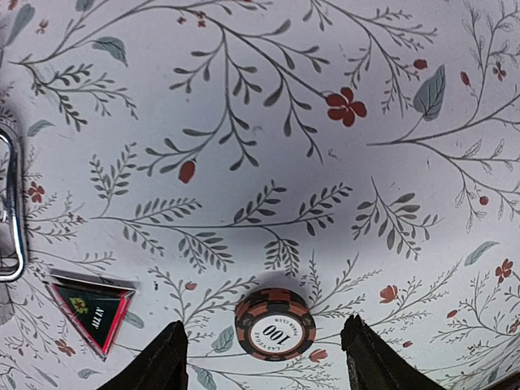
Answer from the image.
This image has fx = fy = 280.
- Approach-axis distance from fingertips to the chip located at 275,327, please.
- About 2 cm.
